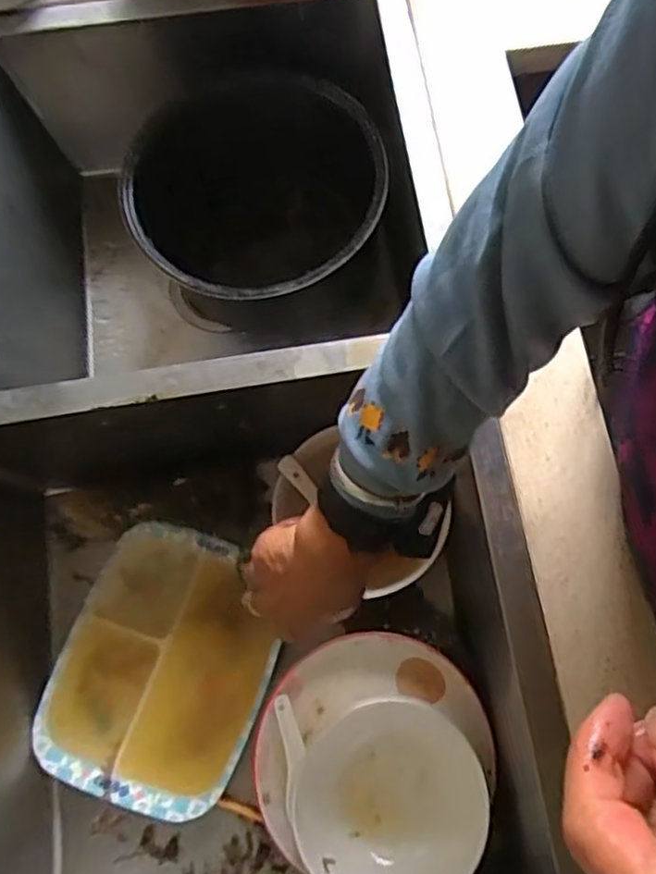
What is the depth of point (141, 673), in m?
0.61
